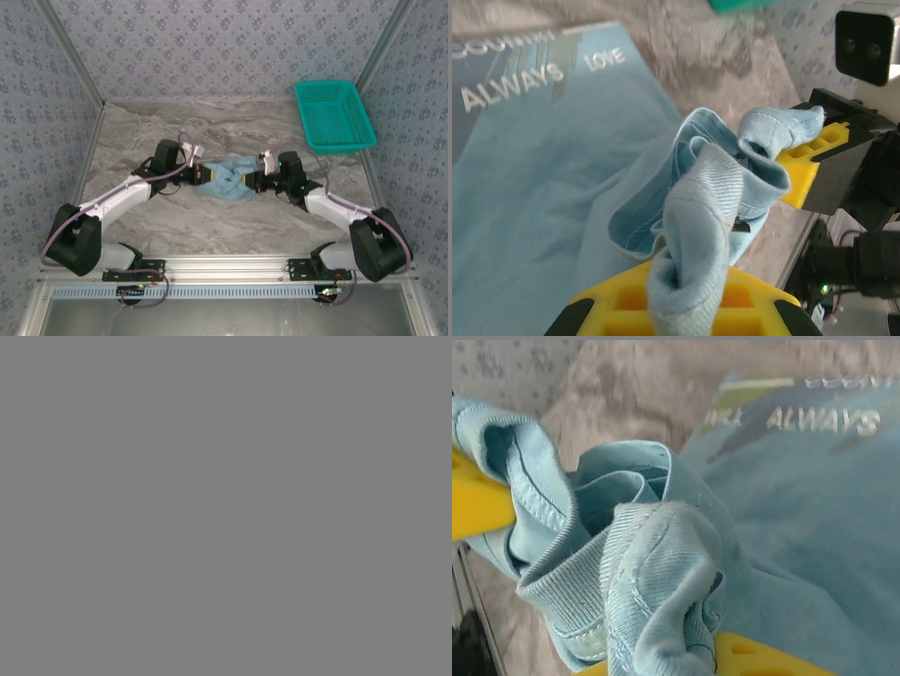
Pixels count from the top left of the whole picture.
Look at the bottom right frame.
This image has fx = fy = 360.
point x=781, y=469 camera distance = 238 mm
the cloth at x=660, y=599 camera distance = 61 mm
point x=456, y=380 camera distance = 601 mm
point x=593, y=653 camera distance = 109 mm
point x=753, y=634 camera distance = 153 mm
